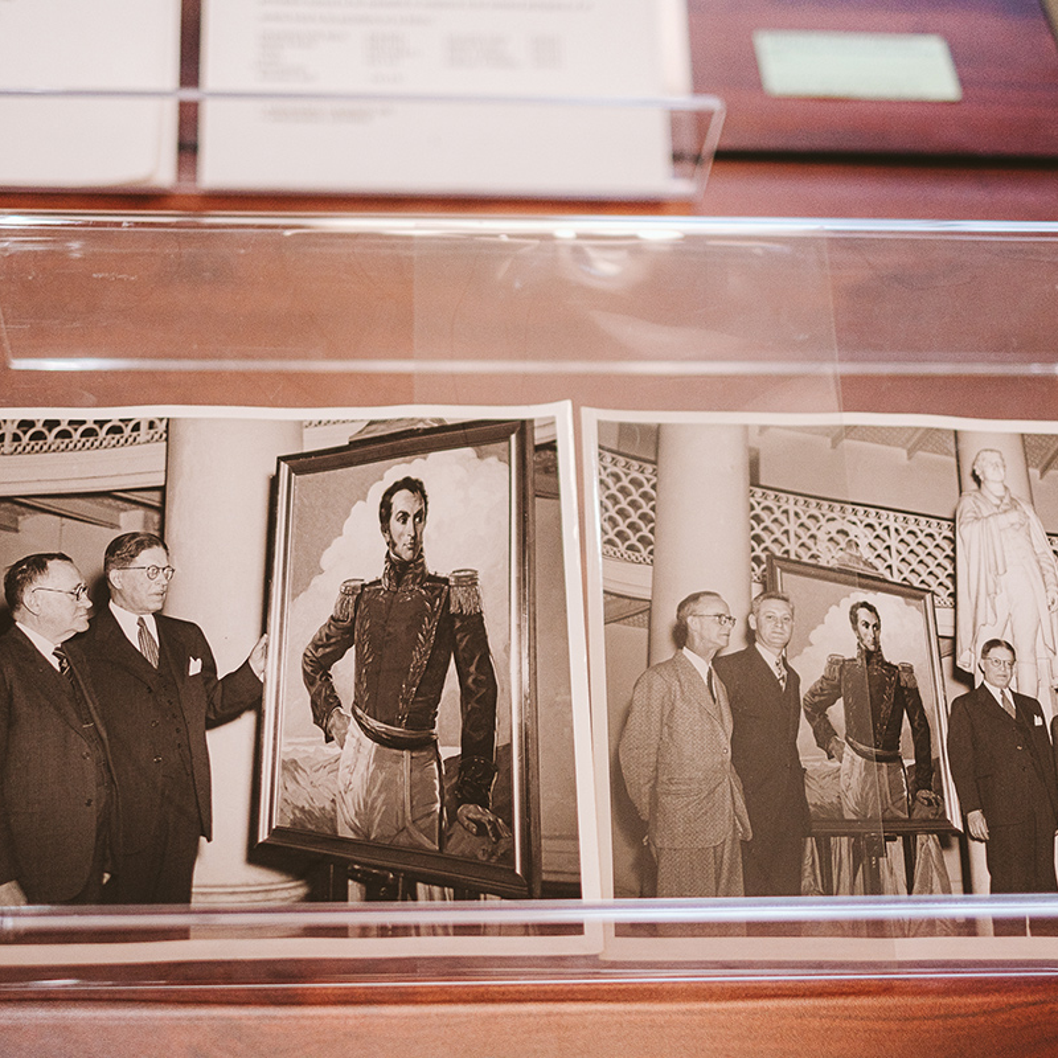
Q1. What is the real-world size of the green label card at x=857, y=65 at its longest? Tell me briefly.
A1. Maybe 9.5 cm.

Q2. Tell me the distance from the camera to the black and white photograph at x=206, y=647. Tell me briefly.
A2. Somewhere near 44.3 cm.

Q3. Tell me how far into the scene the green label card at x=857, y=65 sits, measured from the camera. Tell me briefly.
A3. It's 62.2 cm away.

